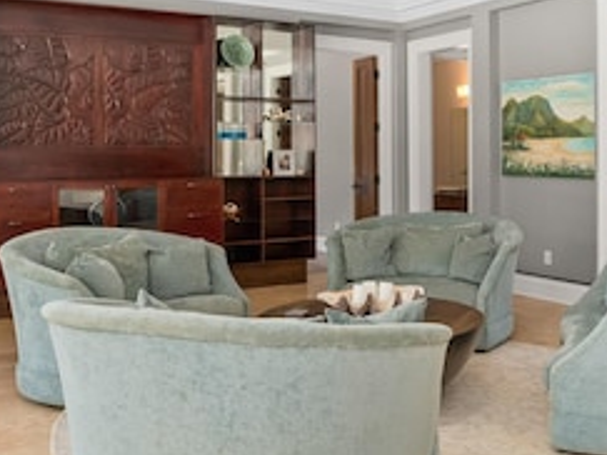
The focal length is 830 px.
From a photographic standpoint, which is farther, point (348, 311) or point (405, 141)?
point (405, 141)

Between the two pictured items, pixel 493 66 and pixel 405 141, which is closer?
pixel 493 66

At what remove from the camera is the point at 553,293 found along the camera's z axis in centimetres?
672

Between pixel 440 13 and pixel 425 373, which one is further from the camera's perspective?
pixel 440 13

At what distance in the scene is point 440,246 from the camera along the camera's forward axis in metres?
5.63

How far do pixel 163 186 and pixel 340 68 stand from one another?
3.50 metres

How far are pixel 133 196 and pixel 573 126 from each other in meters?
3.64

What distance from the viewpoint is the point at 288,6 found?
757cm

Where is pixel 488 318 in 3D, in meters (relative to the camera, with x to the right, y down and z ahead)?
(1.14, 0.55, 5.05)

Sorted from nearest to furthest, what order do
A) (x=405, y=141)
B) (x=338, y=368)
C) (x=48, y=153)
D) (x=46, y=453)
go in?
(x=338, y=368), (x=46, y=453), (x=48, y=153), (x=405, y=141)

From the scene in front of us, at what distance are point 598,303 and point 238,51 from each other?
15.0ft

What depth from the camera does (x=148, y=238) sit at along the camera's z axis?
5.27 metres

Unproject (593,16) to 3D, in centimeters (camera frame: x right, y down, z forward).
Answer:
(227, -165, 615)

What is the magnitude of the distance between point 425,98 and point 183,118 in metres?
2.40

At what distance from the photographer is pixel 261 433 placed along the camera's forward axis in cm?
243

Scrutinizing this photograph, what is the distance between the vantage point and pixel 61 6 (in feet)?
23.2

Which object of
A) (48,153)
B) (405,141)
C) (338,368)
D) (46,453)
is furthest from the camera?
(405,141)

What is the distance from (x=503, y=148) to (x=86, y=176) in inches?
138

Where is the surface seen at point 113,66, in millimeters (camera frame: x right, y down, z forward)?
(-1564, -1383, 7322)

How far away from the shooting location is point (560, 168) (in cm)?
654

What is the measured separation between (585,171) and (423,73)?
249cm

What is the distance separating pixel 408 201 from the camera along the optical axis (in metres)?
8.51

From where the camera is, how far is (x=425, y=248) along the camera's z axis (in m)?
5.65
